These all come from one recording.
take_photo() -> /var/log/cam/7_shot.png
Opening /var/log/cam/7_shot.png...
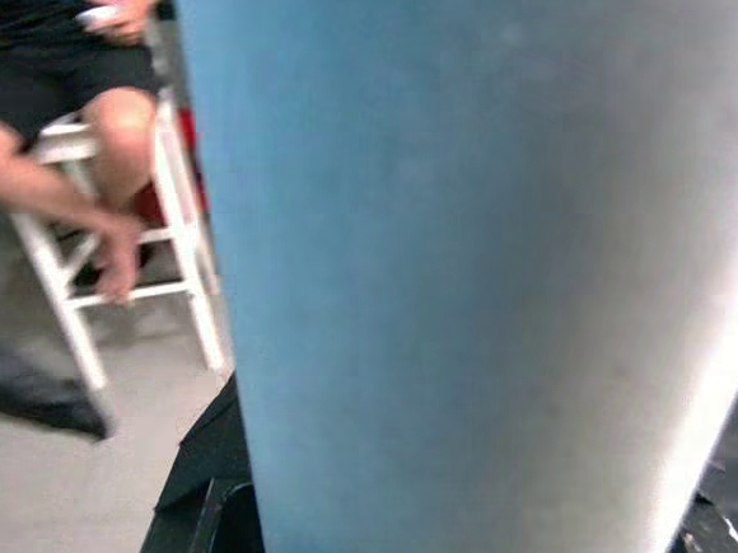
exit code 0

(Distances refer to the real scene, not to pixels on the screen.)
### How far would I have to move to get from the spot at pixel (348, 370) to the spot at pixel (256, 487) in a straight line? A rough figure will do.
around 22 mm

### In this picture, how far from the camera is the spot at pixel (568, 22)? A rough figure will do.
around 36 mm

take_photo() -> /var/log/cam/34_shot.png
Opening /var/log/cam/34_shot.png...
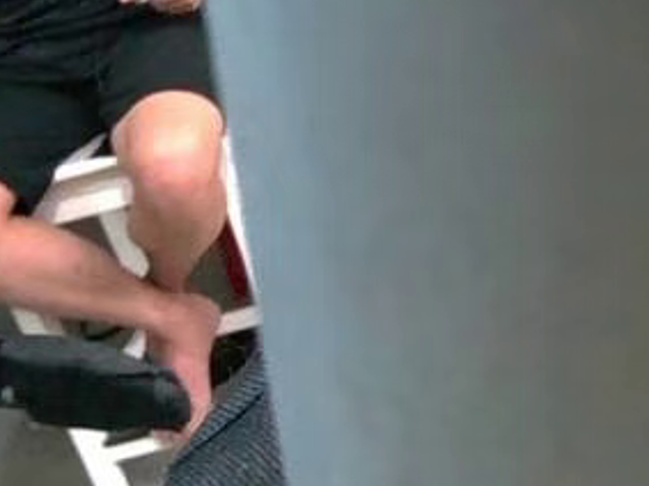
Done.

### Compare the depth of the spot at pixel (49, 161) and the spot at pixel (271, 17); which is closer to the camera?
the spot at pixel (271, 17)

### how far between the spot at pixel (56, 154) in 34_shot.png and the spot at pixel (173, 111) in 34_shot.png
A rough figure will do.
around 185 mm

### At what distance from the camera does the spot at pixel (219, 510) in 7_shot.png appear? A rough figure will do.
around 61 mm

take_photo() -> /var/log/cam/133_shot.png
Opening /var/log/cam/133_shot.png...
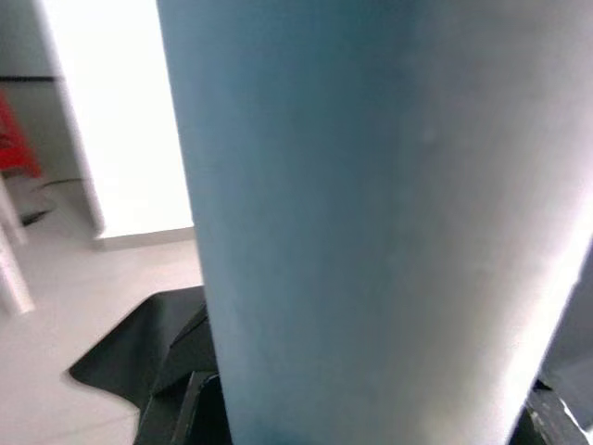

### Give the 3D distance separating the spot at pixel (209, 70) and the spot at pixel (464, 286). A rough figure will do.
around 39 mm

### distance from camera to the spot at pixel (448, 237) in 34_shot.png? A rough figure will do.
around 46 mm

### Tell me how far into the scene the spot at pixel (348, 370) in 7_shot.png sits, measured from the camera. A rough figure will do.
around 50 mm

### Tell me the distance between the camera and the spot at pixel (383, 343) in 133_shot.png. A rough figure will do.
around 49 mm

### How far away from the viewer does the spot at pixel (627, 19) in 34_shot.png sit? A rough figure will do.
around 37 mm

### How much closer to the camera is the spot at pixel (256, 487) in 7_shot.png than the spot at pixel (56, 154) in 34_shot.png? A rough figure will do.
1227 mm

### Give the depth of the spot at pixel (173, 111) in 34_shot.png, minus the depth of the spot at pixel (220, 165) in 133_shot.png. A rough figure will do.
1160 mm

